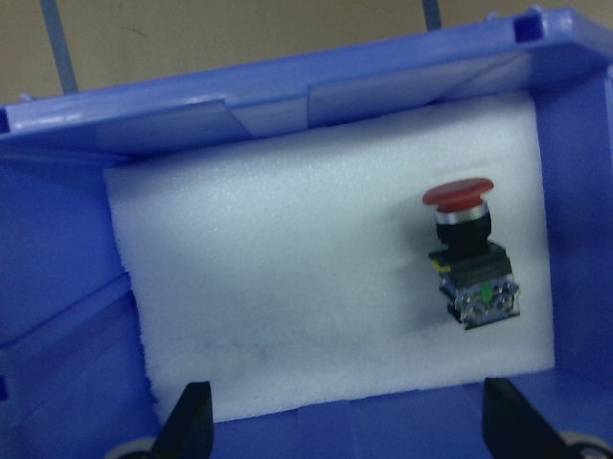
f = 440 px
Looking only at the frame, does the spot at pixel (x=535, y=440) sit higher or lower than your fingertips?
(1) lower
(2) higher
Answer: 1
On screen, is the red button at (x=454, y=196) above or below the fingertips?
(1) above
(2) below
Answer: 1
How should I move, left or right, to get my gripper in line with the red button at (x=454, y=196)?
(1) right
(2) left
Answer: 1
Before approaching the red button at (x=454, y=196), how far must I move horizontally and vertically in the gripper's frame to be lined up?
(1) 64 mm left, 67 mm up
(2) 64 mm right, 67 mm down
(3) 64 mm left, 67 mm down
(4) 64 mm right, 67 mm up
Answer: 4
